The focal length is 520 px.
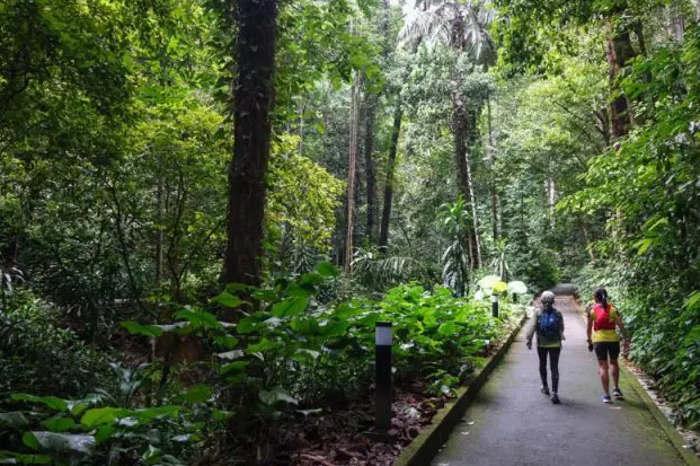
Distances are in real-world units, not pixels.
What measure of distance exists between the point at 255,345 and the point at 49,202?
6.95 m

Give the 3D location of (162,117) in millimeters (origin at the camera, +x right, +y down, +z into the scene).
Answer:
(-2917, -1792, 8139)

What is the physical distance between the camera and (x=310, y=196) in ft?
37.0

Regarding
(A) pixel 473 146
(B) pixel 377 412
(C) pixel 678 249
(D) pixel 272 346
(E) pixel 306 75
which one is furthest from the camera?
(A) pixel 473 146

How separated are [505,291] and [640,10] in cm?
1232

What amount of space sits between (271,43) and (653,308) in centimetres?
880

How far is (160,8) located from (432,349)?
18.7ft

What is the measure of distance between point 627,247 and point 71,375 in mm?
9364

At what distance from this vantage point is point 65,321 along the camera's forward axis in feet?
37.9

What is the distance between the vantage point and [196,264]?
9590mm

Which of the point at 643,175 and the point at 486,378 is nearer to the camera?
the point at 643,175

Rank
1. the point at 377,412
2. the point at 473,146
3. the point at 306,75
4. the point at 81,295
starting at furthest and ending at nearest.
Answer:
the point at 473,146 → the point at 81,295 → the point at 306,75 → the point at 377,412

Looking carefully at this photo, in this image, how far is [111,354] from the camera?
370 inches

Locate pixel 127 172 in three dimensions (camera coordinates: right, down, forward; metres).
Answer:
(-3.54, -0.97, 8.33)

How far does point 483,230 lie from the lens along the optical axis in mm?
30602

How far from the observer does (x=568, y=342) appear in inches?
572

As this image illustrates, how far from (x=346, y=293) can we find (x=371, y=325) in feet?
45.8

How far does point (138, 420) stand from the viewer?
2.53 meters

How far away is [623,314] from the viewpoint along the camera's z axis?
12.0 meters

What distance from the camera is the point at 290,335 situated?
3.43 m

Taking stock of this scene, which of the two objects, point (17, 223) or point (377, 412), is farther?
point (17, 223)

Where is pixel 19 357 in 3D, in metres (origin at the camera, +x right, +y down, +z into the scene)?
(-4.16, 1.56, 6.57)
